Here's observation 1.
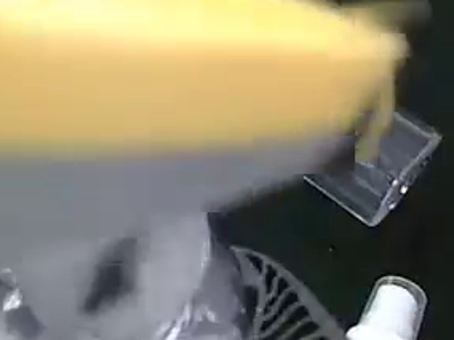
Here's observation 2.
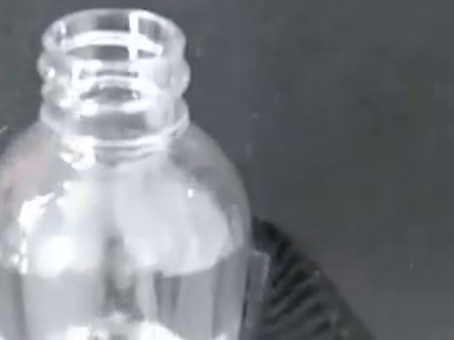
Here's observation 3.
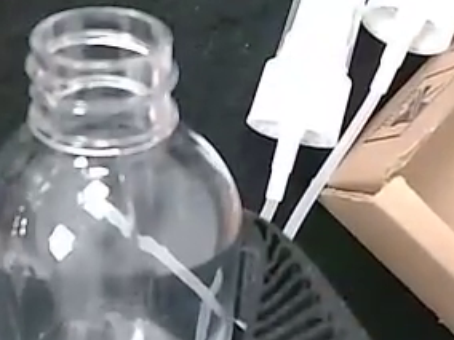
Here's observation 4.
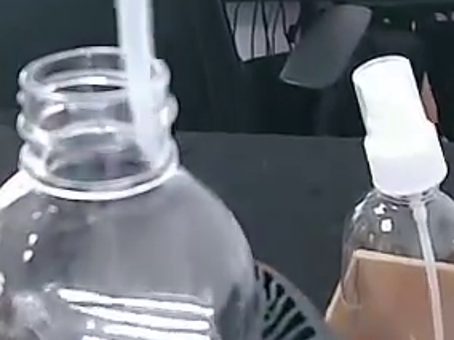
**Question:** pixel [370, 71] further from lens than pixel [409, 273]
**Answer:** nope

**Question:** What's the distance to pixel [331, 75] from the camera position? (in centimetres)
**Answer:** 90.1 cm

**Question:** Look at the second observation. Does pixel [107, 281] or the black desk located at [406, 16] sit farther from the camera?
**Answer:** the black desk located at [406, 16]

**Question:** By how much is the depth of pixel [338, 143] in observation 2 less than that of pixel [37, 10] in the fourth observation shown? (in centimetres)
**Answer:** 50.3 cm

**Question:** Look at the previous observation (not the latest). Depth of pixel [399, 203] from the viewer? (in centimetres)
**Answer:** 14.3 cm

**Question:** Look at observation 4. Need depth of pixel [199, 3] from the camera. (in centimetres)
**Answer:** 70.1 cm

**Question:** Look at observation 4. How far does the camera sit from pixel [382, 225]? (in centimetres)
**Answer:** 25.4 cm

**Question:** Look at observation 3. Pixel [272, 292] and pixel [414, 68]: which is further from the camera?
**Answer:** pixel [414, 68]

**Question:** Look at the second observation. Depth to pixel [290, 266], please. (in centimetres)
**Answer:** 11.5 cm

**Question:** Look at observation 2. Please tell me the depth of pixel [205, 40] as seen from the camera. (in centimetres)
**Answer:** 19.2 cm

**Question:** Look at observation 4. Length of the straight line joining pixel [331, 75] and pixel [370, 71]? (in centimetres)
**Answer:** 68.1 cm

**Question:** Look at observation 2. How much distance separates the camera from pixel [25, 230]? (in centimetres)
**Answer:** 10.3 cm

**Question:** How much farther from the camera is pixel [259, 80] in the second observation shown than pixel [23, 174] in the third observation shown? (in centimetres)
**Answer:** 9.2 cm

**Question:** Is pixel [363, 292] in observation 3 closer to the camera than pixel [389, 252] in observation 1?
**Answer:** yep

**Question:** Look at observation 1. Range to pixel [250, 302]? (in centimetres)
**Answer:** 11.4 cm

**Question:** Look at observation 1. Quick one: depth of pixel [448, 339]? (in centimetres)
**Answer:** 24.5 cm

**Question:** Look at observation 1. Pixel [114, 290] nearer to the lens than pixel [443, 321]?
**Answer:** yep

